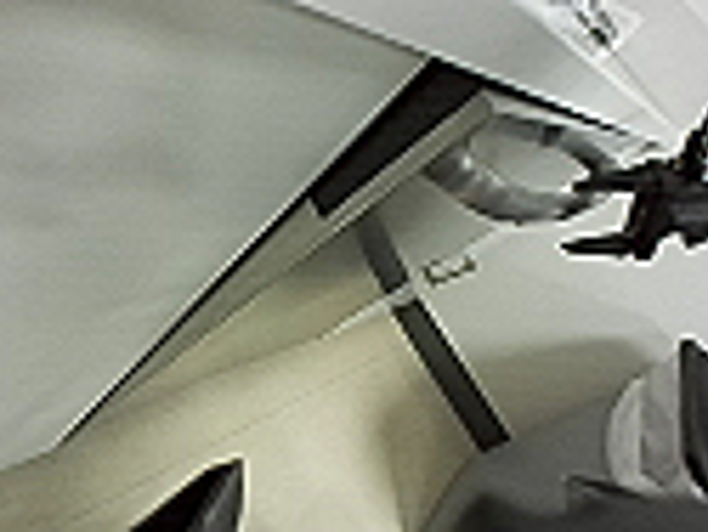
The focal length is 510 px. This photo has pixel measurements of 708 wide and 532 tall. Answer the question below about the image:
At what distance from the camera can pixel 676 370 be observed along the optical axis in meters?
1.06

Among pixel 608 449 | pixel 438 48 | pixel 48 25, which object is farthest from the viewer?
pixel 608 449

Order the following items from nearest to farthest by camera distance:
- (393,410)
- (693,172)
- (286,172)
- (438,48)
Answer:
1. (438,48)
2. (286,172)
3. (693,172)
4. (393,410)

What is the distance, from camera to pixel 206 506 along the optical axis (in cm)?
9.9

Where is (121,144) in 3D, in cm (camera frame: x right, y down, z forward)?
(-10.4, -5.5, 22.4)

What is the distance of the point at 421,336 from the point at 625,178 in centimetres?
106.2

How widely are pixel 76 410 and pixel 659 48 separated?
4.318 feet

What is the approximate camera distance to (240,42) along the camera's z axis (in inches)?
8.08

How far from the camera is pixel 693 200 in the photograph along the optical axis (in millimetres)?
598

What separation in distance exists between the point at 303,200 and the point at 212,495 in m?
0.30

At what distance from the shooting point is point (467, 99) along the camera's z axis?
311 millimetres

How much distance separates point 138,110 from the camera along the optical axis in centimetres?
21.1

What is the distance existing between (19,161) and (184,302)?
279 millimetres

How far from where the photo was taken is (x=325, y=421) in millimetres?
1232

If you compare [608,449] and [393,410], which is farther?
[393,410]

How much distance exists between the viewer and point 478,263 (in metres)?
1.49

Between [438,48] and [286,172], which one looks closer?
[438,48]

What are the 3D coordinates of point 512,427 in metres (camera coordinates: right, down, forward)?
(0.456, 0.468, 1.528)

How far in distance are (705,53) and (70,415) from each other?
1.36 metres

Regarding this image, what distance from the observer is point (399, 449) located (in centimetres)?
134.9

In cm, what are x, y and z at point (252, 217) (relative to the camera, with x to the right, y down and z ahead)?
(-7.3, -3.5, 36.5)

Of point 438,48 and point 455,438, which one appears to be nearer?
point 438,48

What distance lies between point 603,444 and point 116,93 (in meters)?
1.15
